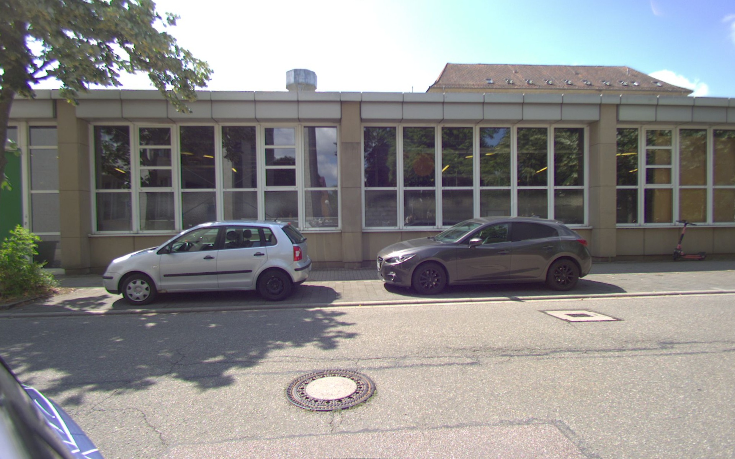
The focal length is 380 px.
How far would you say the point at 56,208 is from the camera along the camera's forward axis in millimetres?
12514

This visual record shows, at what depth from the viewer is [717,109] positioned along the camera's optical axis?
11528mm

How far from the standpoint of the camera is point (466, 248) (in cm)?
728

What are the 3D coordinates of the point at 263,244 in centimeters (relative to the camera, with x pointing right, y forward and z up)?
(-179, 695, -30)

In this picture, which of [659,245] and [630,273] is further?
[659,245]

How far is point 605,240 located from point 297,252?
376 inches

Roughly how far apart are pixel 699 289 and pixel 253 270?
8.34 meters

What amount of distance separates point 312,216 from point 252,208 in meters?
1.77

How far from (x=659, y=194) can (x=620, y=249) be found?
224 centimetres

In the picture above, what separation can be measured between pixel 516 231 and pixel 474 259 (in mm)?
1028

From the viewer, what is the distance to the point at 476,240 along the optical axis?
286 inches

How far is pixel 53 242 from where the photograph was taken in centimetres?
1190

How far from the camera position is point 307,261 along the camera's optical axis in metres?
7.26

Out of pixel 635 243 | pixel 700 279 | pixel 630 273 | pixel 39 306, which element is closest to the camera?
pixel 39 306

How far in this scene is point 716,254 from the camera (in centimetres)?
1200

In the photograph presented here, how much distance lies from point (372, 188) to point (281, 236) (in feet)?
15.7

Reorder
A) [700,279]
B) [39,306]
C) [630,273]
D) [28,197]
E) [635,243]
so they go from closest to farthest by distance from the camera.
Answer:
[39,306] → [700,279] → [630,273] → [28,197] → [635,243]

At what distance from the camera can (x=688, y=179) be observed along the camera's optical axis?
1212 centimetres

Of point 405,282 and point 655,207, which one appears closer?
point 405,282

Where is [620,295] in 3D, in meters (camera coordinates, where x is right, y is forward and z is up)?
(4.60, 6.80, -1.16)

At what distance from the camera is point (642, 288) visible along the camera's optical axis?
721 centimetres

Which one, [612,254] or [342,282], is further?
[612,254]

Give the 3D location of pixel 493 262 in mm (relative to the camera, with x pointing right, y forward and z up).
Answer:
(2528, 7335, -652)
